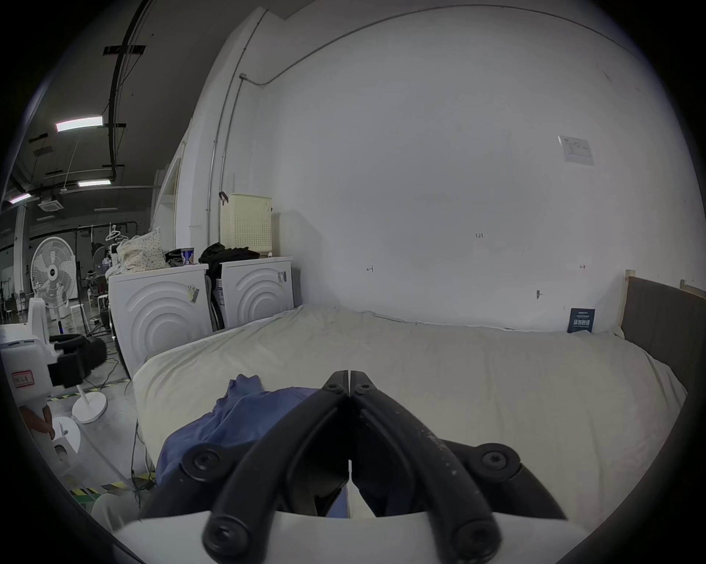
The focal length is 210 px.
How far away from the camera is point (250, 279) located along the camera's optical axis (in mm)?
1214

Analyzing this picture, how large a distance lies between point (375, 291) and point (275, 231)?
1103mm

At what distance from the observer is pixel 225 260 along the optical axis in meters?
1.105

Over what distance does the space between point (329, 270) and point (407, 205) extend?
706mm

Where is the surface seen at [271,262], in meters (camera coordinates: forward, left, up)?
(1.348, 0.557, 0.136)

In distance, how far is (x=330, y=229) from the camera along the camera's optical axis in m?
1.437

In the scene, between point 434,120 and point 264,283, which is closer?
point 434,120

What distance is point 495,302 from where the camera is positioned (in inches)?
36.23

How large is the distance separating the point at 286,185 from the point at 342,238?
0.786 metres

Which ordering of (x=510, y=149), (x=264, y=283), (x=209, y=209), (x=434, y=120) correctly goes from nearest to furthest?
(x=510, y=149) < (x=434, y=120) < (x=264, y=283) < (x=209, y=209)

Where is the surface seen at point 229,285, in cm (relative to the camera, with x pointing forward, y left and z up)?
(108.4, 72.3, -1.5)

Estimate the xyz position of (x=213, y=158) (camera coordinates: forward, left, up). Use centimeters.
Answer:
(155.9, 142.3, 126.8)

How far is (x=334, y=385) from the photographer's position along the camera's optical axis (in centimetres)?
9.1

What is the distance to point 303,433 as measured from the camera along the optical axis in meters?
0.056

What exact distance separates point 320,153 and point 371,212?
27.12 inches

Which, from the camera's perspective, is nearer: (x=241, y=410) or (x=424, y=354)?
(x=241, y=410)

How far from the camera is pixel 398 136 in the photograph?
41.97 inches

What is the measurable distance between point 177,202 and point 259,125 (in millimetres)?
1328

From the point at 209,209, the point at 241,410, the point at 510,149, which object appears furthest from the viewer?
the point at 209,209

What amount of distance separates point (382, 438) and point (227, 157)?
2.520 m

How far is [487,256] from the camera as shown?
92.0 cm

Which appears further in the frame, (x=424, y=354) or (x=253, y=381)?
(x=424, y=354)

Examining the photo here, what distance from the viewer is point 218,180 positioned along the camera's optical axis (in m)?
1.671
